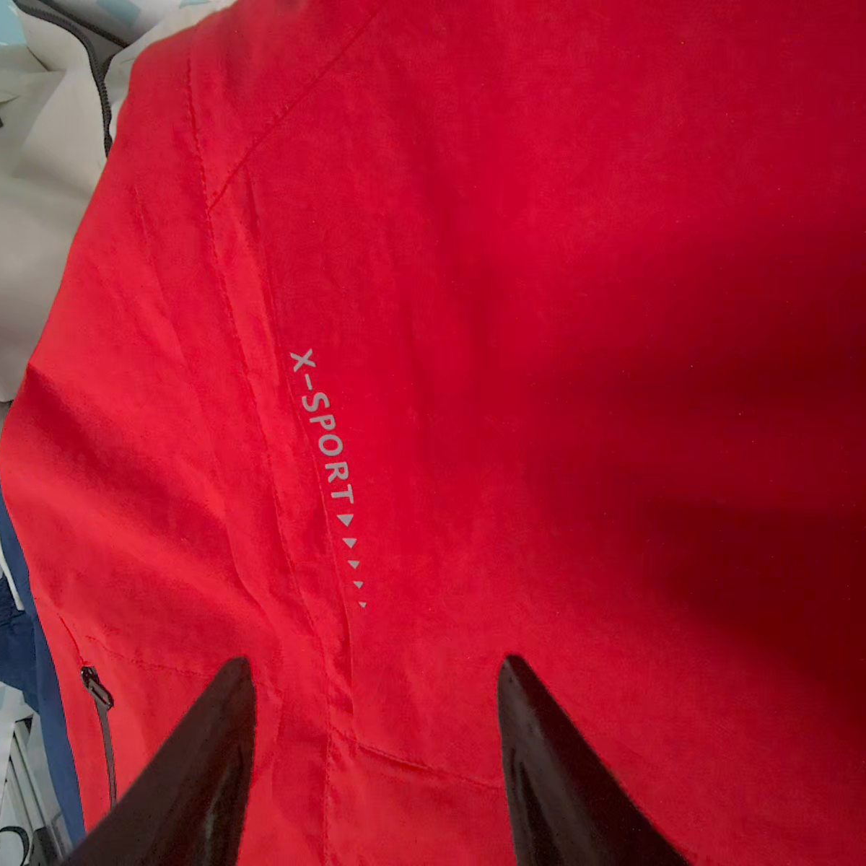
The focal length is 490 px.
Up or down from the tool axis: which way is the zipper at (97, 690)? You'd move down.
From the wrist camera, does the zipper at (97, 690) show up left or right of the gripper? My answer: left.
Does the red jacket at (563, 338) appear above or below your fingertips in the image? The red jacket at (563, 338) appears above the fingertips in the image.
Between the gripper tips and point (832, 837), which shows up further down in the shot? In the shot, point (832, 837) appears further down.
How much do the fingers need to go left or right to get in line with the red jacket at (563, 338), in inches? Best guess: 1.8 inches to the right.
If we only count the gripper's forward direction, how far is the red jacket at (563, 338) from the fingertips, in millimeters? The red jacket at (563, 338): 56 millimeters.
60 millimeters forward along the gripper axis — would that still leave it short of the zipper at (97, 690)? yes
